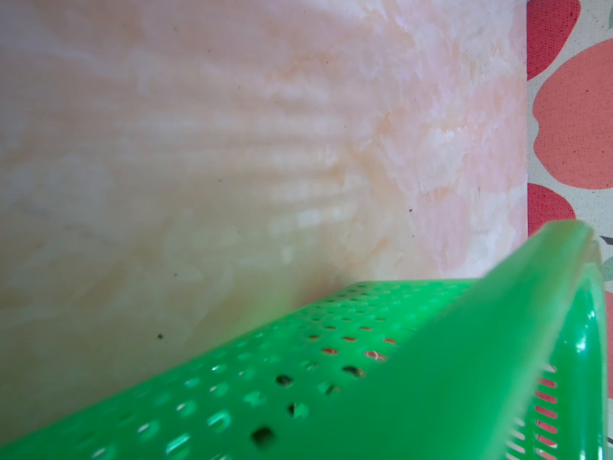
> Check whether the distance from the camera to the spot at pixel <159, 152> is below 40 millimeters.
No
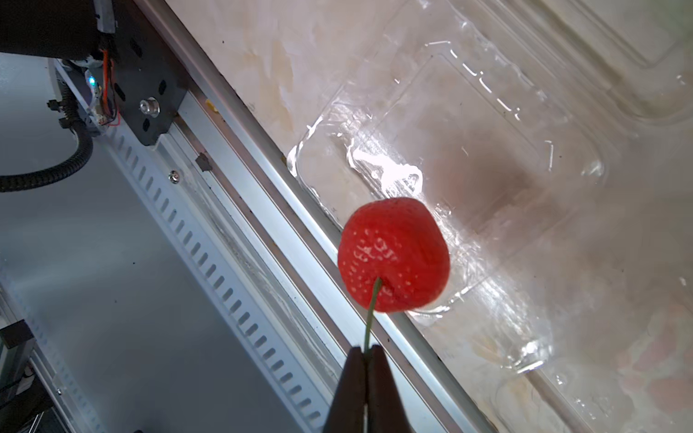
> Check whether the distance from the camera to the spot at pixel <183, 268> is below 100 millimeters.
No
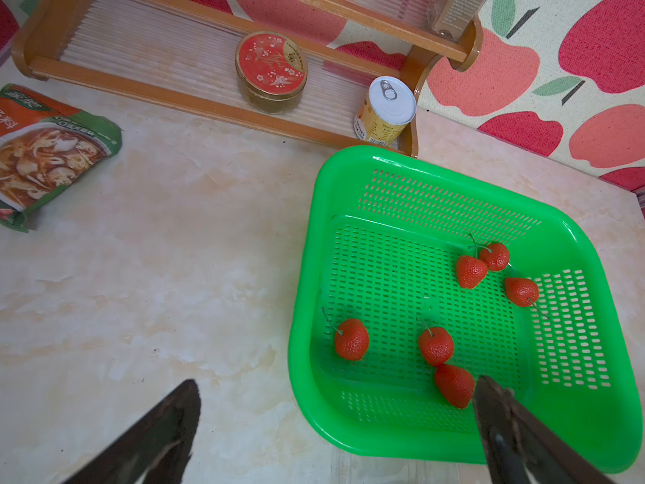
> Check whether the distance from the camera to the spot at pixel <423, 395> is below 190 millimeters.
No
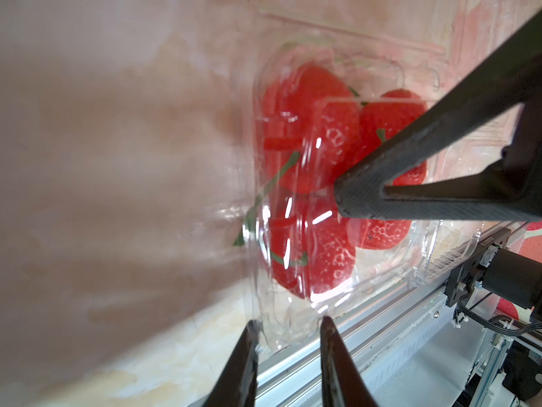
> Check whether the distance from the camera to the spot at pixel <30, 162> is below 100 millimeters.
Yes
